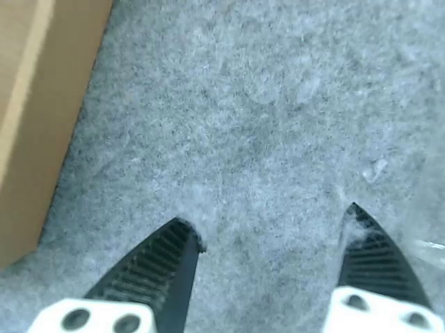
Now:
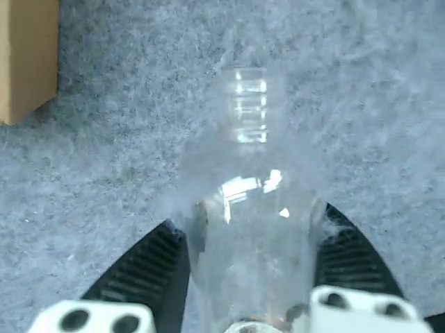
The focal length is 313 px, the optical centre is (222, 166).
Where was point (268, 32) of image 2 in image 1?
[251, 209]
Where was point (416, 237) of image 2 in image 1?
out of view
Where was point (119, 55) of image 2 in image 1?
[106, 215]
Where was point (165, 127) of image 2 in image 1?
hidden
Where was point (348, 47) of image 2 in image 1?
[329, 229]
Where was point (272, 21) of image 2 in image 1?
[255, 199]
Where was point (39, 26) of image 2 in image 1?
[33, 190]
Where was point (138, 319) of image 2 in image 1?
on the gripper
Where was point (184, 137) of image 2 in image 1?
hidden
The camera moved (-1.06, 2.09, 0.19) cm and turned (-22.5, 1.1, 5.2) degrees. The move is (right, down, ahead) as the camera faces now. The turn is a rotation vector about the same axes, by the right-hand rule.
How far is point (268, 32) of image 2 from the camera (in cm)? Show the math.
In image 1: (251, 209)
Lens distortion: small
With the camera's turn undone = (251, 209) rotated by (22.5, -1.1, -5.2) degrees = (244, 82)
Parallax in y = 82 - 32 = 50 px
Pixels from centre = 82 - 166 = -84 px
Depth = (focal length × move down - pixels from centre × move ahead) / parallax = (313 × 2.09 - (-84) × 0.19) / 50 = (654.17 - (-15.96)) / 50 = 670.13 / 50 = 13.4 cm
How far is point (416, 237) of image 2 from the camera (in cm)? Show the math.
In image 1: out of view, so can't triangulate
Depth by eye ≈ 18.9 cm
